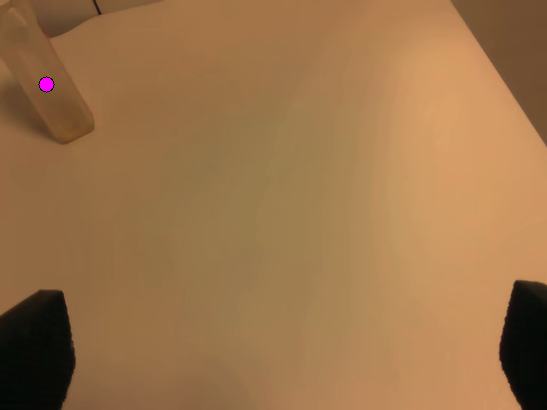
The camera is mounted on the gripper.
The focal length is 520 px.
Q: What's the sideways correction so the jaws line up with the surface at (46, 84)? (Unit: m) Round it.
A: That's 0.20 meters to the left.
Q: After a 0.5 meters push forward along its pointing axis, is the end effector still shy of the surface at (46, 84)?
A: No.
